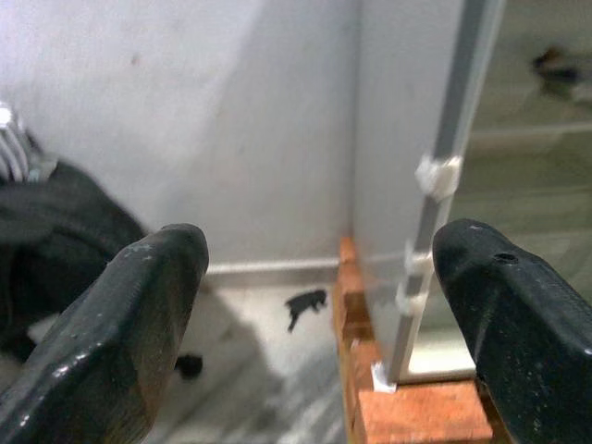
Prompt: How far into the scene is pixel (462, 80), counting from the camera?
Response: around 321 mm

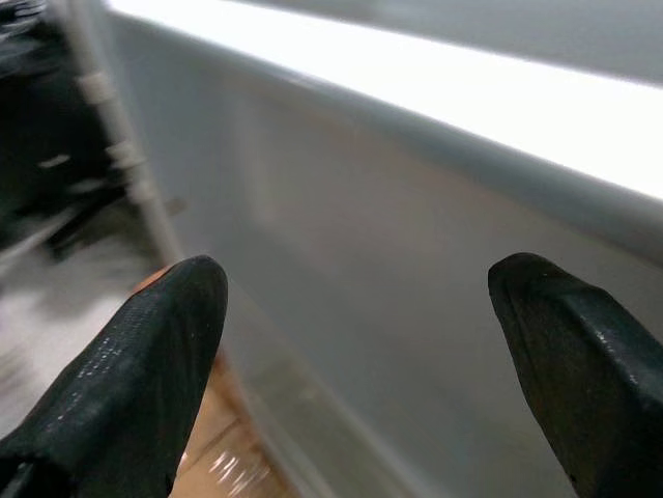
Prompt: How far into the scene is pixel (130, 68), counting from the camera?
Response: around 255 mm

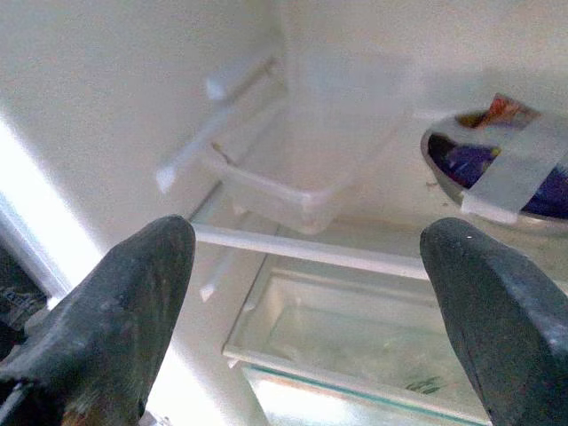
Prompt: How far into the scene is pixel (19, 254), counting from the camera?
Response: around 174 mm

